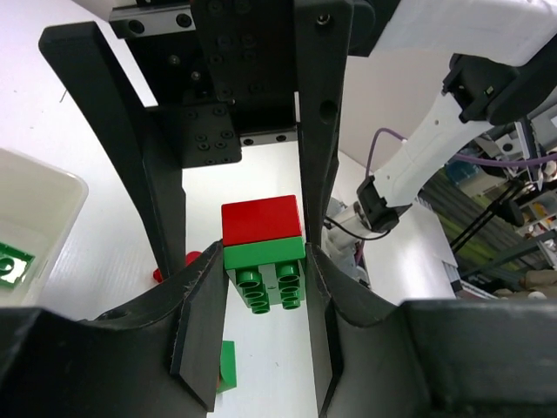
Question: Imagine someone sliding the green lego at [16, 261] over to the red block at [265, 219]. Right or left, in the image?
Answer: right

Question: To reach the green lego at [16, 261], which way would the green brick at [271, 252] need to slide across the image, right or left?
Answer: left

Question: From the camera's point of view, does the green brick at [271, 252] need to move closer or farther to get to the green lego at [16, 261]?
Answer: farther

